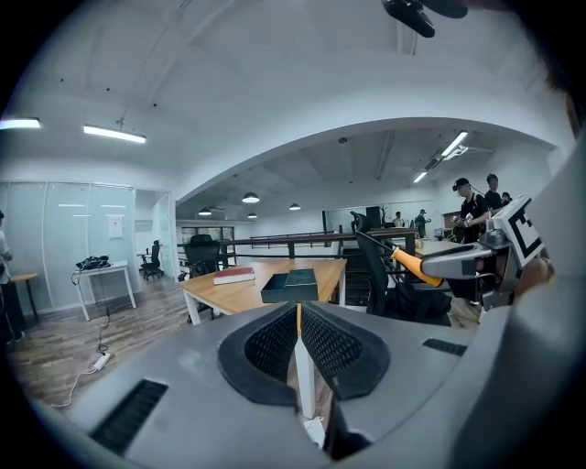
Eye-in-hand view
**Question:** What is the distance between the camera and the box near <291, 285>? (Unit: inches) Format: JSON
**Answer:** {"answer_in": 21.5}

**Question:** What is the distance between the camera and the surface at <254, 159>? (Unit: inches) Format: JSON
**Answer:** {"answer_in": 71.7}

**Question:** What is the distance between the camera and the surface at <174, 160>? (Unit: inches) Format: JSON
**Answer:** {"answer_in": 104.6}

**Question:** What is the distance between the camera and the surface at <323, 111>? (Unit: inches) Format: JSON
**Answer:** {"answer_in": 51.4}

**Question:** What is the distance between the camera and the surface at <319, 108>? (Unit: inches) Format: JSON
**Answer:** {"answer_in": 52.2}

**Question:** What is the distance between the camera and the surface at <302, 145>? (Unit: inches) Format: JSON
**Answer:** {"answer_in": 61.9}

